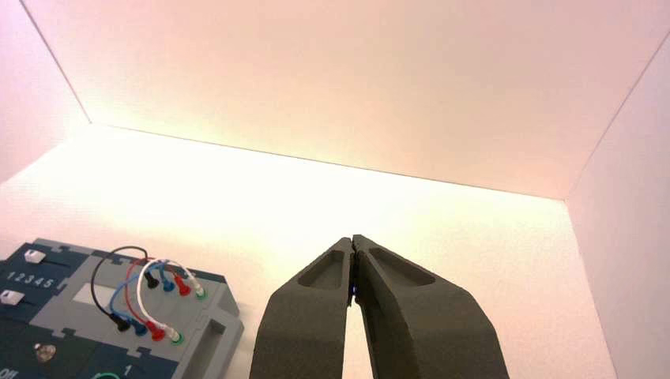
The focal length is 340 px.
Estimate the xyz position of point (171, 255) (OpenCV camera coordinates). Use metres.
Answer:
(-0.269, 0.109, 0.560)

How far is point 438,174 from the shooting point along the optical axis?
677 millimetres

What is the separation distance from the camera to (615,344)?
0.445 meters

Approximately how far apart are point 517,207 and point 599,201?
0.423ft

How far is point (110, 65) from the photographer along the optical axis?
2.359 feet

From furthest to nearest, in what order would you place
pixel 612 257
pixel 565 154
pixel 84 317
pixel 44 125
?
1. pixel 44 125
2. pixel 565 154
3. pixel 612 257
4. pixel 84 317

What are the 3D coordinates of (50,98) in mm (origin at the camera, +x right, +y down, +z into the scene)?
(-642, -210, 756)

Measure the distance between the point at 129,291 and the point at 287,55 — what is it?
0.445 metres

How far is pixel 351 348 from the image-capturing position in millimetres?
450

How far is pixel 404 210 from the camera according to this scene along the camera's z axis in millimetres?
629

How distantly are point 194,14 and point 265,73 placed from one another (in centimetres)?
15.5

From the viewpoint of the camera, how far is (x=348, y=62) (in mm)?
575

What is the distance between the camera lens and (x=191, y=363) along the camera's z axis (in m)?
0.366

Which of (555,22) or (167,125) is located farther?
(167,125)

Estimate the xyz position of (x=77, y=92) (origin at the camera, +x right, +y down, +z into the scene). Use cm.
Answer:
(-61.3, -23.6, 80.0)

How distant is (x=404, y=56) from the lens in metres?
0.544

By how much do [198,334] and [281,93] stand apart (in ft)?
1.459

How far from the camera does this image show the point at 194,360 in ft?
1.210

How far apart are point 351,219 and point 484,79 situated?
0.321m

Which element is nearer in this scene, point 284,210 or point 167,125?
point 284,210

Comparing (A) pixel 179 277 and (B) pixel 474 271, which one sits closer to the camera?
(A) pixel 179 277

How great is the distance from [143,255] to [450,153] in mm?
575

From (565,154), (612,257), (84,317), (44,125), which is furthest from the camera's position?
(44,125)
